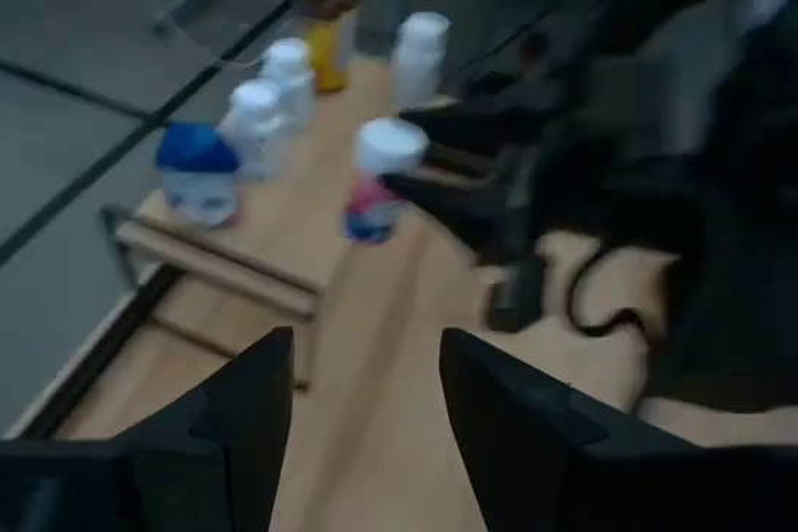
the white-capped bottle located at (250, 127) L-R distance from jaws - 0.09 m left
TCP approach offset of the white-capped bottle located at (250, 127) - 0.36 m
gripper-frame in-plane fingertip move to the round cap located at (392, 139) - 0.02 m right, then 0.03 m up
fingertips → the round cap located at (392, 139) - 0.20 m
